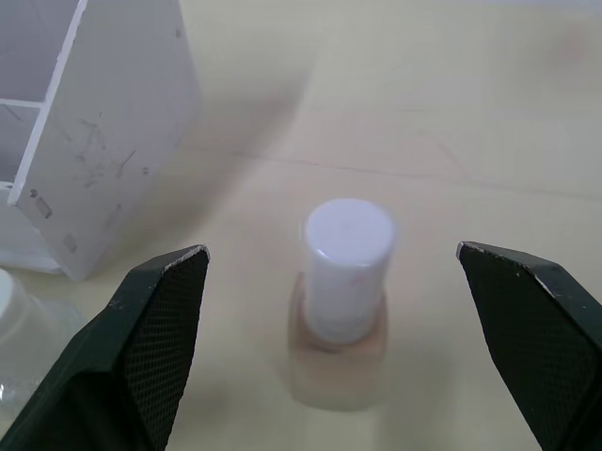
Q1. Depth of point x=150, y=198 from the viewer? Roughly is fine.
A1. 26 centimeters from the camera.

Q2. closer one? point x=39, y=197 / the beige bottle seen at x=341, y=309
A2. The beige bottle seen at x=341, y=309, it seems.

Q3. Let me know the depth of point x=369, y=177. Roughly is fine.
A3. The depth is 27 centimeters.

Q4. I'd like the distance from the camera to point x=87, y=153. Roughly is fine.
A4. 20 centimeters or so.

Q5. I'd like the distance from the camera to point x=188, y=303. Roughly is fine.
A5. The depth is 9 centimeters.

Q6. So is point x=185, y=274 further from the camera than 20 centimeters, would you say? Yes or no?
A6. No

